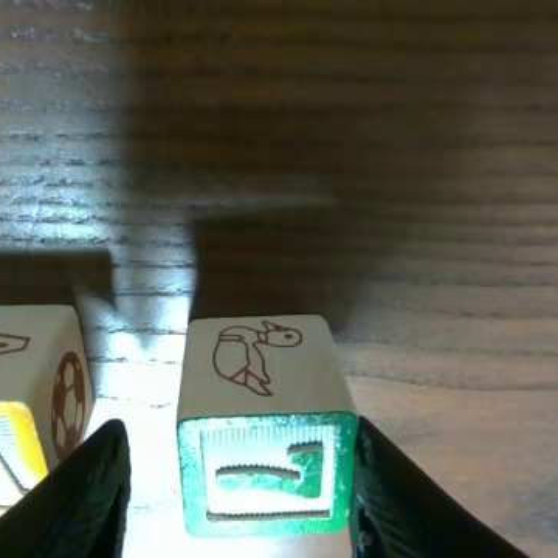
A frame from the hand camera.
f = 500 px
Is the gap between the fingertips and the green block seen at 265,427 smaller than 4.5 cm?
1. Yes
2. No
1.
